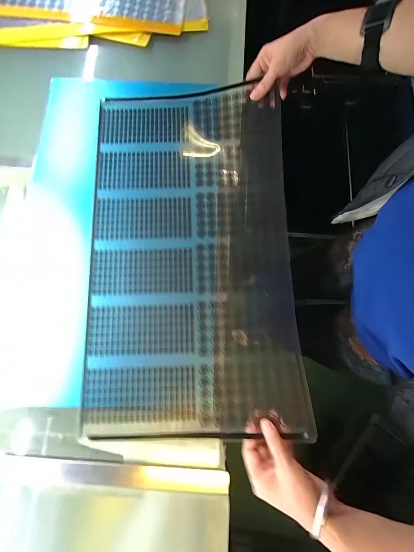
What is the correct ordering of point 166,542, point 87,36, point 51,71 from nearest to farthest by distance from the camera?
point 166,542 → point 87,36 → point 51,71

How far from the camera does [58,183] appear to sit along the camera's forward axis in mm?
585

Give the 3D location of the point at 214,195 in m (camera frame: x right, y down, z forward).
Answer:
(0.013, -0.151, 0.439)

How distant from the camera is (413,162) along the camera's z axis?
8.32 inches

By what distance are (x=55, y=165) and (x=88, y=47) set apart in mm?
269

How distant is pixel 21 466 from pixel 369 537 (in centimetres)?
45.4

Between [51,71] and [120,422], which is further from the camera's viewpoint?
[51,71]

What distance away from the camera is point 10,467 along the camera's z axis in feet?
1.134

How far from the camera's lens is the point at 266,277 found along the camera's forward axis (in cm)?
43.2

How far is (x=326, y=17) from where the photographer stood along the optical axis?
0.356 metres

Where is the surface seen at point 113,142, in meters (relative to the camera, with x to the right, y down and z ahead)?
(-0.187, -0.267, 0.456)

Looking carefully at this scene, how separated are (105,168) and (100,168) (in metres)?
0.011

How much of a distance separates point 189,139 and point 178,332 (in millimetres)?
375

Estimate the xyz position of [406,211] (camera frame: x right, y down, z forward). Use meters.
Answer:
(0.179, -0.059, 0.220)

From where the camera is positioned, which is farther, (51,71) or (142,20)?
(51,71)

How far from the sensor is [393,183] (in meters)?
0.232

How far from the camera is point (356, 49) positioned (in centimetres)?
36.9

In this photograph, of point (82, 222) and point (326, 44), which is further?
point (82, 222)

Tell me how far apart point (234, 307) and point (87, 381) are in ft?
0.867

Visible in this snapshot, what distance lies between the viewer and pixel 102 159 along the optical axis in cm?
44.5

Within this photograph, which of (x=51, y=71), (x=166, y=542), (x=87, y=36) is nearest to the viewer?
(x=166, y=542)

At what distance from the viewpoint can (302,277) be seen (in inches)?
23.29

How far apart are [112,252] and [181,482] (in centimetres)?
37.8
